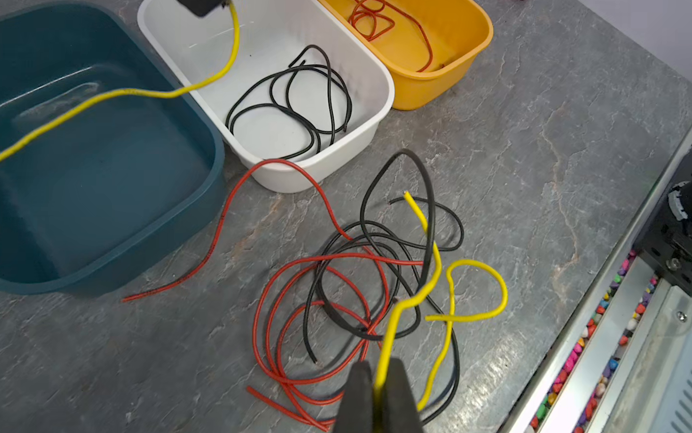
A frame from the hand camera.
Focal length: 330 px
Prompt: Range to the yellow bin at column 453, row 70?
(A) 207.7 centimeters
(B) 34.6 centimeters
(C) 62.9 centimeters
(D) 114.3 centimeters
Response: (B)

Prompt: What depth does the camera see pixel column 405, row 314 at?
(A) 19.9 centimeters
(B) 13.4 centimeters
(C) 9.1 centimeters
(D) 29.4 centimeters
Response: (D)

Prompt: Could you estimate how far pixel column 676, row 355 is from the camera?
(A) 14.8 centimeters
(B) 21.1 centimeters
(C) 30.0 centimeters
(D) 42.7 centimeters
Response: (C)

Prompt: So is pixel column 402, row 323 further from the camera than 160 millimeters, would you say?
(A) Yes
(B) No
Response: (A)

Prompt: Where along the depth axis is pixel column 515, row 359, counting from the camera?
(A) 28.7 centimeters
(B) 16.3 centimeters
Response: (A)

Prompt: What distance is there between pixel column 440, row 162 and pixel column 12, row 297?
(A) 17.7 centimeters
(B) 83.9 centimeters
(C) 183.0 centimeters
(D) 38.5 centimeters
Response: (D)

